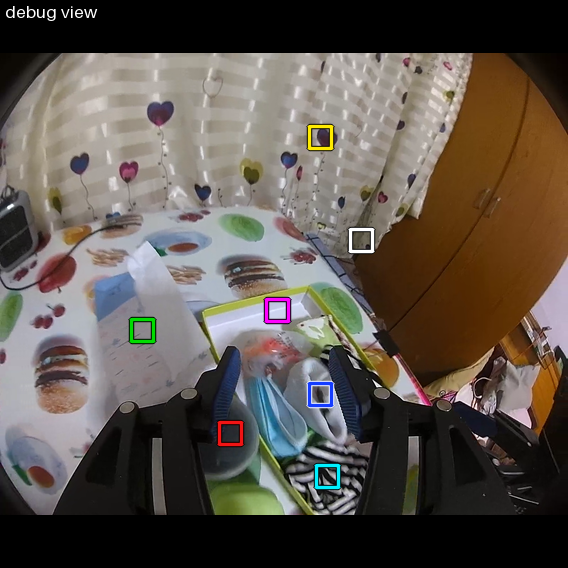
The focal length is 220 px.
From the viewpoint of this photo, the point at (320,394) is 15.6 centimetres away.
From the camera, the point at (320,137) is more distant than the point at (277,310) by 21.4 centimetres.
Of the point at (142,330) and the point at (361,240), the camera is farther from the point at (361,240).
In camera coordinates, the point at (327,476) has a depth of 12.1 centimetres.
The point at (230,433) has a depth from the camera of 12.7 centimetres.
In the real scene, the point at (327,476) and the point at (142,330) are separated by 18.0 centimetres, point to point.
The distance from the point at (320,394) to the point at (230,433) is 7.3 centimetres.
